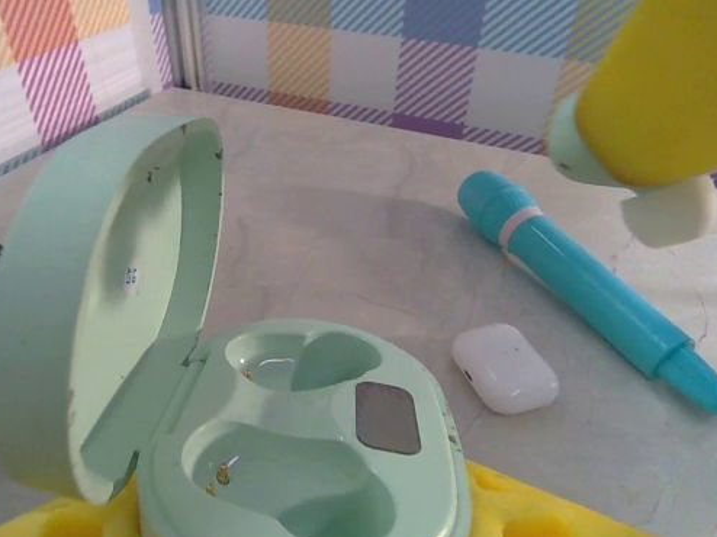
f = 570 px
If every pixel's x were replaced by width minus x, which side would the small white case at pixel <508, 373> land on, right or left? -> left
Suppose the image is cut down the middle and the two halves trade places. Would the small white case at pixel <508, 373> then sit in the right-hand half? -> no
